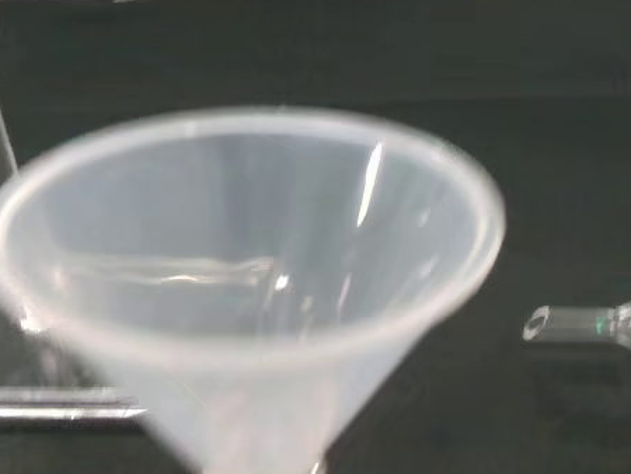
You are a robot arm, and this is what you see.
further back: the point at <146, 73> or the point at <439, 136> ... the point at <146, 73>
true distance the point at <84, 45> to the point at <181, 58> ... 103 mm
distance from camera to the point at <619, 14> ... 703 mm
